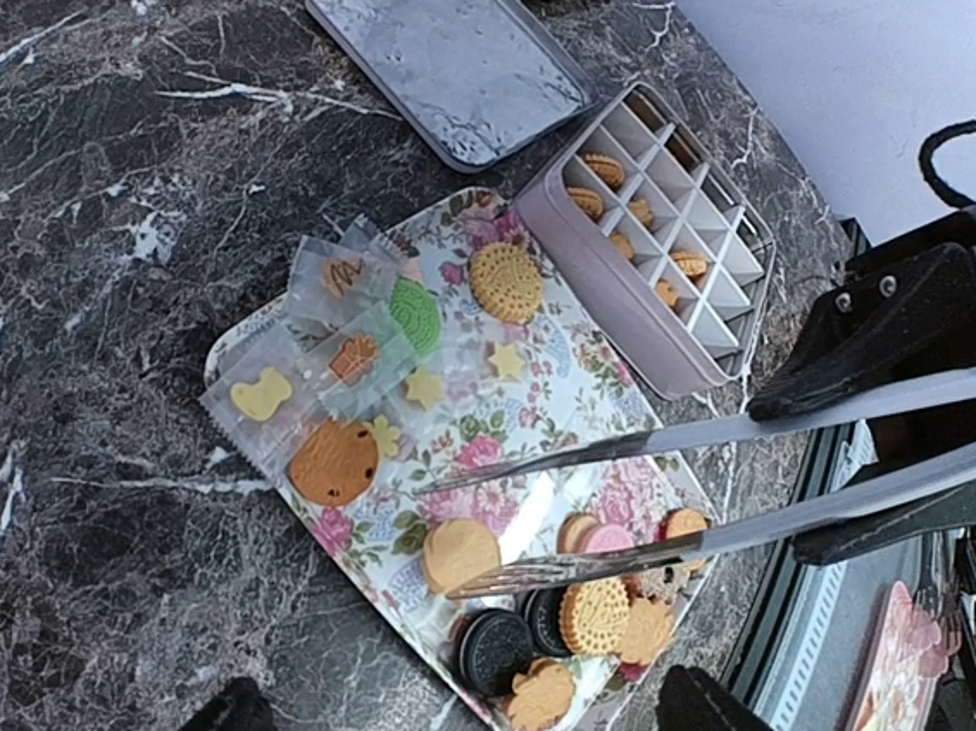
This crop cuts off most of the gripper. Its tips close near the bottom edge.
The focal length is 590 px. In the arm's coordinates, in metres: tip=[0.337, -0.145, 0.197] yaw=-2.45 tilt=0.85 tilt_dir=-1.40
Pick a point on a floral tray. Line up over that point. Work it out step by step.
Floral tray: pixel (576, 395)
Where the gripper would land: (269, 618)
Error right in the picture ~ 0.178 m
Error up in the picture ~ 0.126 m
Picture right, in the arm's axes = (cos(yaw), sin(yaw)) = (cos(-2.45), sin(-2.45)) = (-0.770, -0.638)
Picture up, in the arm's axes = (-sin(yaw), cos(yaw)) = (0.638, -0.770)
Move = error right * picture right + error up * picture up = 0.178 * (-0.770, -0.638) + 0.126 * (0.638, -0.770) = (-0.057, -0.211) m
Target = tip + move = (0.337, -0.145) + (-0.057, -0.211) = (0.280, -0.356) m
Length of the move = sqrt((-0.057)**2 + (-0.211)**2) = 0.219 m
Lined up to begin with (within 0.02 m)? 0.219 >= 0.02, so no
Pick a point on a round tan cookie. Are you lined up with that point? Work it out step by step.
Round tan cookie: pixel (507, 283)
Where the gripper would land: (269, 618)
Error right in the picture ~ 0.123 m
Error up in the picture ~ 0.183 m
Picture right, in the arm's axes = (cos(yaw), sin(yaw)) = (cos(-2.45), sin(-2.45)) = (-0.770, -0.638)
Picture up, in the arm's axes = (-sin(yaw), cos(yaw)) = (0.638, -0.770)
Move = error right * picture right + error up * picture up = 0.123 * (-0.770, -0.638) + 0.183 * (0.638, -0.770) = (0.022, -0.219) m
Target = tip + move = (0.337, -0.145) + (0.022, -0.219) = (0.359, -0.364) m
Length of the move = sqrt(0.022**2 + (-0.219)**2) = 0.220 m
Lined up (within 0.02 m)? 0.220 >= 0.02, so no
